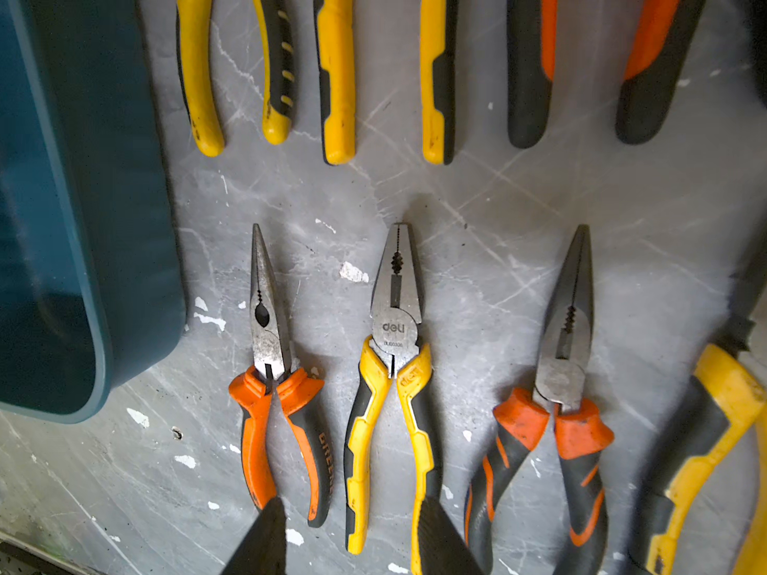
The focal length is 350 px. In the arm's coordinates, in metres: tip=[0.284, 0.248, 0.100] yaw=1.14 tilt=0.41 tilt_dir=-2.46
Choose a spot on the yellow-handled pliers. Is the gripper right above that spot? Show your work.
Yellow-handled pliers: pixel (395, 354)
Going straight down, the gripper lands at: (407, 388)
Offset right in the image ~ -0.008 m
Offset up in the image ~ 0.014 m
Image right, in the arm's axes = (cos(yaw), sin(yaw)) = (cos(1.14), sin(1.14)) = (0.418, 0.909)
Image up, in the arm's axes = (-sin(yaw), cos(yaw)) = (-0.909, 0.418)
Move = offset right * image right + offset up * image up = -0.008 * (0.418, 0.909) + 0.014 * (-0.909, 0.418) = (-0.016, -0.001) m
New position = tip + move = (0.284, 0.248) + (-0.016, -0.001) = (0.268, 0.247) m
Length of the move = sqrt((-0.016)**2 + (-0.001)**2) = 0.016 m
Lined up (within 0.02 m)? 0.016 < 0.02, so yes
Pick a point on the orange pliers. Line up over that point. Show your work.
Orange pliers: pixel (266, 378)
Going straight down, the gripper lands at: (407, 388)
Offset right in the image ~ -0.078 m
Offset up in the image ~ -0.010 m (as if seen from straight overhead; perspective puts the point's pixel above the landing spot)
Image right, in the arm's axes = (cos(yaw), sin(yaw)) = (cos(1.14), sin(1.14)) = (0.418, 0.909)
Image up, in the arm's axes = (-sin(yaw), cos(yaw)) = (-0.909, 0.418)
Move = offset right * image right + offset up * image up = -0.078 * (0.418, 0.909) + (-0.010) * (-0.909, 0.418) = (-0.024, -0.075) m
New position = tip + move = (0.284, 0.248) + (-0.024, -0.075) = (0.260, 0.173) m
Length of the move = sqrt((-0.024)**2 + (-0.075)**2) = 0.079 m
Lined up to begin with (within 0.02 m)? 0.079 >= 0.02, so no
